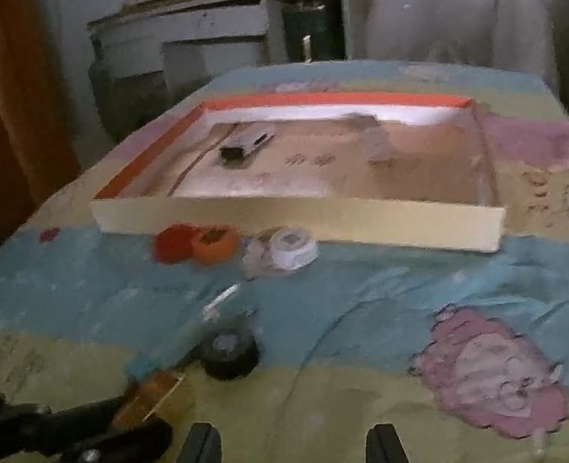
The range from the camera to the spot at pixel column 123, row 246 is 0.338 meters.
Judging by eye, the spot at pixel column 518, row 34 is 1.278 meters from the camera.
The depth at the spot at pixel column 161, row 384 is 0.203 meters.
As the crow flies, the spot at pixel column 567, row 218 to the spot at pixel column 297, row 230 is 0.202 meters.
The spot at pixel column 273, row 3 appears at a camera distance of 1.725 meters.
Judging by eye, the spot at pixel column 297, row 230 is 0.299 meters from the camera.
From the spot at pixel column 123, row 246 to the spot at pixel column 273, row 3 it is 1.681 meters.
The z-distance from the camera to the spot at pixel column 152, row 174 is 0.423 meters.
